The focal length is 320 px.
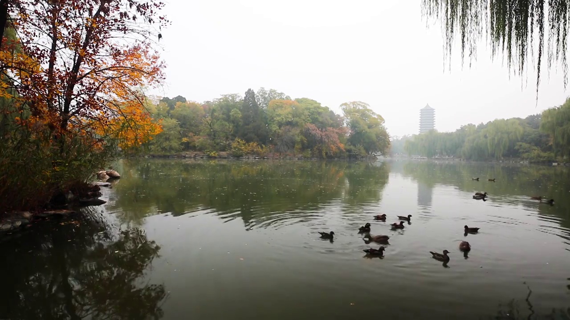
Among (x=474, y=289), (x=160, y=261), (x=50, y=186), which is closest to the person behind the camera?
(x=474, y=289)

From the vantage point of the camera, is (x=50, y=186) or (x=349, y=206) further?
(x=349, y=206)

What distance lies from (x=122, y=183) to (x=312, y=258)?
1343 cm

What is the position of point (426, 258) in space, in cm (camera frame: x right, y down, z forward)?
(265, 184, 604)

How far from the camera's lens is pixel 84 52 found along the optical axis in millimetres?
6570

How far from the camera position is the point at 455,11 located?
15.0ft

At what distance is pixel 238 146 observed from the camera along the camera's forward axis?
51.2 meters

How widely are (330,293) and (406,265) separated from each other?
1855mm

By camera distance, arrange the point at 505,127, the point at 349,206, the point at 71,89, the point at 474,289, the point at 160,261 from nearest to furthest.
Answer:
the point at 474,289
the point at 160,261
the point at 71,89
the point at 349,206
the point at 505,127

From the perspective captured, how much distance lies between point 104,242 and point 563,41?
8.36 meters

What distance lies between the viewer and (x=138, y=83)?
1029cm

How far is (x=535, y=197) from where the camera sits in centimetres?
1294

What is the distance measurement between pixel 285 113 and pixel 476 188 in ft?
132

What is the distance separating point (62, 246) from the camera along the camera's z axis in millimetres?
6363

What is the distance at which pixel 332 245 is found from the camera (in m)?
6.70

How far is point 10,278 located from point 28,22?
4373 mm

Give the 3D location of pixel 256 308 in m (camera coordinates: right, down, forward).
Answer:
(-0.37, 1.90, 4.10)

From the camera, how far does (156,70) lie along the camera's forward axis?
35.0 ft

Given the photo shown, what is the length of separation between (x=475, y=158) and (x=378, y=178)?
46.6 meters

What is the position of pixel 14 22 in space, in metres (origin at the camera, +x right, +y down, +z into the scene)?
(-5.24, -2.68, 6.25)

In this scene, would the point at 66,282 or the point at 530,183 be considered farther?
the point at 530,183

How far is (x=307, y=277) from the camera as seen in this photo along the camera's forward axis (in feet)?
16.6

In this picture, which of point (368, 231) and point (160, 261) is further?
point (368, 231)
